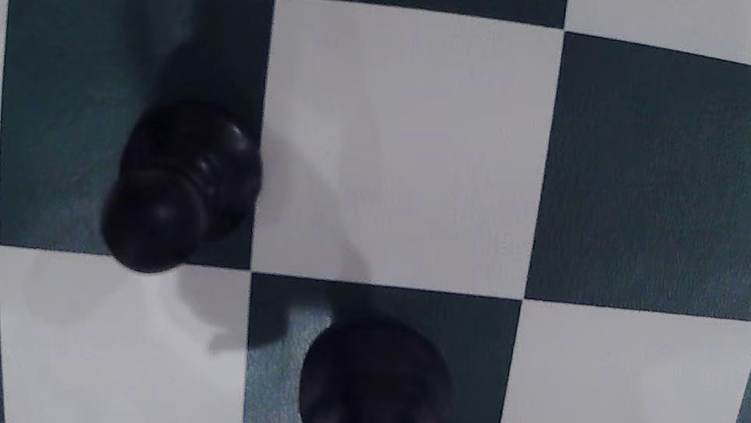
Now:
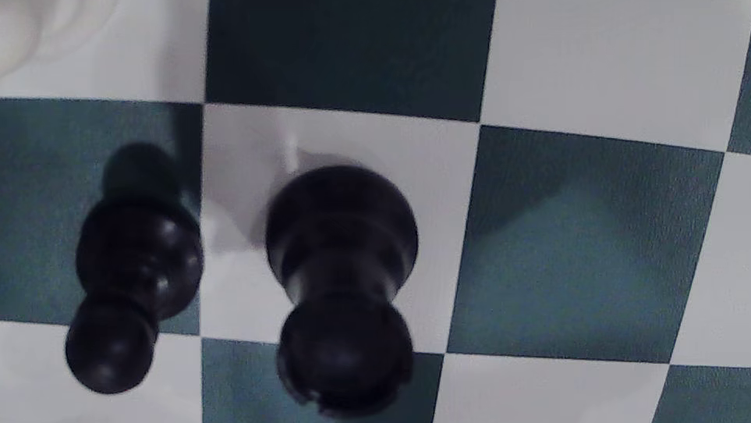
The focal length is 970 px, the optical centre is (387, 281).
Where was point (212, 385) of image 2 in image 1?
[259, 337]
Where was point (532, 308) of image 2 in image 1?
[618, 248]
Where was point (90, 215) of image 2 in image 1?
[140, 122]
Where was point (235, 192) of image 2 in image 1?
[301, 100]
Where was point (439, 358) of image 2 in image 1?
[516, 305]
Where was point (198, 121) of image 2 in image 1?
[268, 16]
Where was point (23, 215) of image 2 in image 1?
[66, 121]
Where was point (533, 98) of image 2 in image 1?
[618, 7]
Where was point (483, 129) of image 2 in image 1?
[567, 36]
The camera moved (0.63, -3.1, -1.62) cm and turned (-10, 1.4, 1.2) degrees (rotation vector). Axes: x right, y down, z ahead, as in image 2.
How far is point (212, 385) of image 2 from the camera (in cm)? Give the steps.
Same point in image 1: (259, 337)
Lens distortion: small
Corrected for the turn = (259, 337) rotated by (10, -1.4, -1.2) degrees = (233, 170)
Disparity in y = 170 - 385 = -215 px
Pixels from centre = 170 - 281 = -111 px
Depth = (focal length * move down - pixels from centre * move ahead) / disparity = (970 * (-3.1) - (-111) * (-1.62)) / (-215) = (-3007 - 179.82) / (-215) = -3186.82 / (-215) = 14.8 cm
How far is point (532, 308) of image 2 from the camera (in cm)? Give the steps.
Same point in image 1: (618, 248)
Lens distortion: small
Corrected for the turn = (618, 248) rotated by (10, -1.4, -1.2) degrees = (595, 72)
Disparity in y = 72 - 308 = -236 px
Pixels from centre = 72 - 281 = -209 px
Depth = (focal length * move down - pixels from centre * move ahead) / disparity = (970 * (-3.1) - (-209) * (-1.62)) / (-236) = (-3007 - 338.58) / (-236) = -3345.58 / (-236) = 14.2 cm
